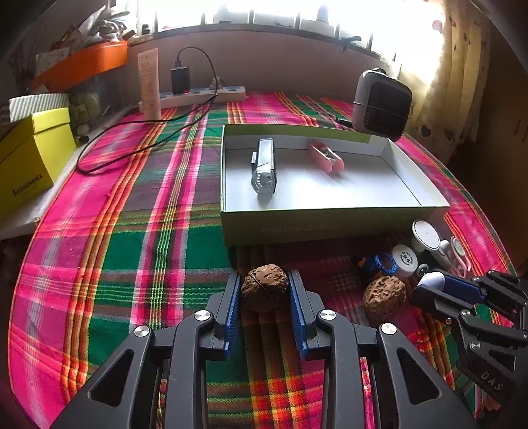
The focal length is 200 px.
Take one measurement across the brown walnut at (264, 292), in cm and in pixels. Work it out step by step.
True size ≈ 2.6 cm
Endpoints: (263, 265), (266, 312)
Apparent size = sqrt((266 - 263)^2 + (312 - 265)^2) = 47 px
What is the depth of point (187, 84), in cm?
37.3
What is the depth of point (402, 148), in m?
0.335
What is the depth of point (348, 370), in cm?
4.8
